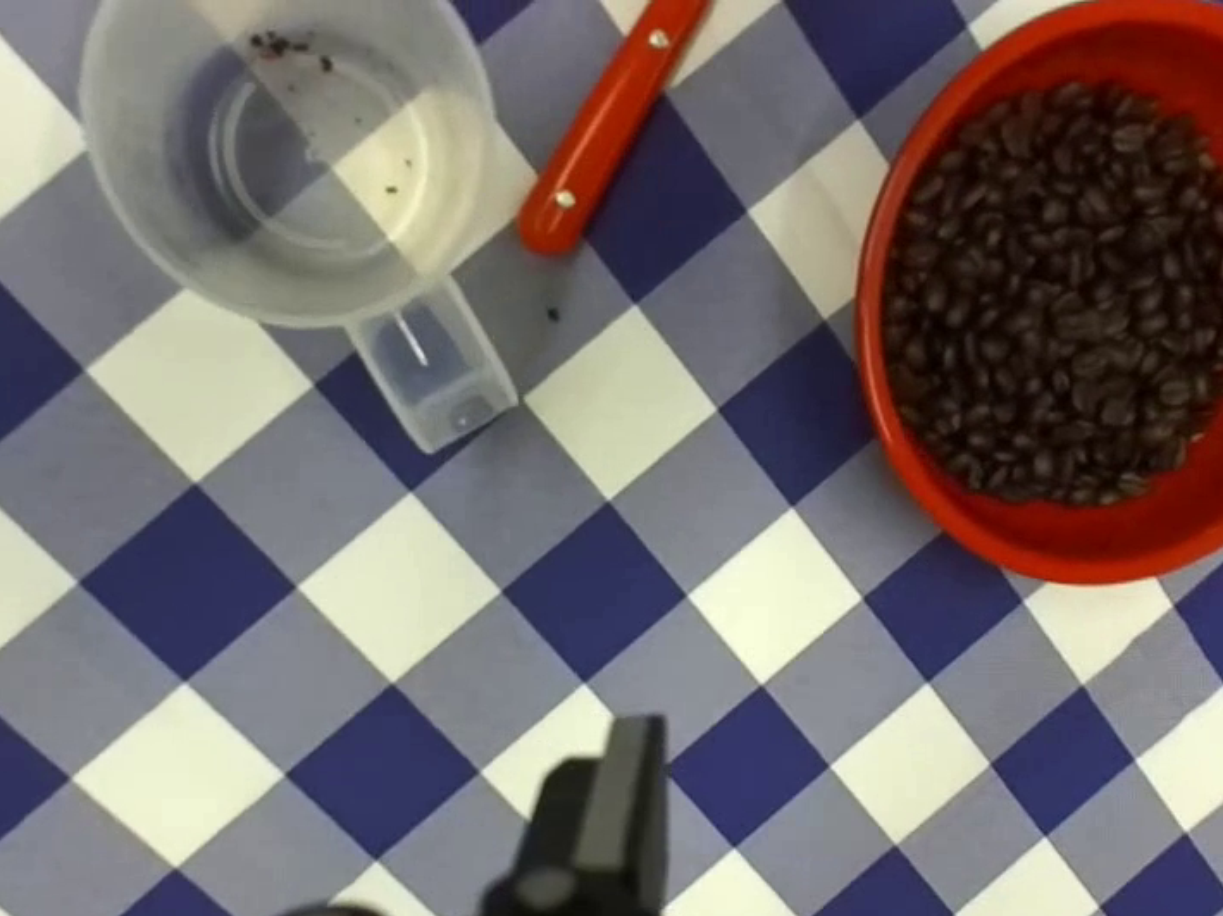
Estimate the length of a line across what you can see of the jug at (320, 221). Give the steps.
Actual span ≈ 9.2 cm
Opposite edges: (131, 236), (483, 209)
Span in pixels = √((483 − 131)² + (236 − 209)²) = 353 px
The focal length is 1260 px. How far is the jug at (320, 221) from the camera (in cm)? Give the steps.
Depth = focal length × actual span / span in pixels = 1260 × 9.2 / 353 = 32.8 cm
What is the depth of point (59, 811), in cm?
36.8
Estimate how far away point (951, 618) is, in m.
0.426
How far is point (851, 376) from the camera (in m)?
0.395
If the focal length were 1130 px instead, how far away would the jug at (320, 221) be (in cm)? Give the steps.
Depth = focal length × actual span / span in pixels = 1130 × 9.2 / 353 = 29.5 cm
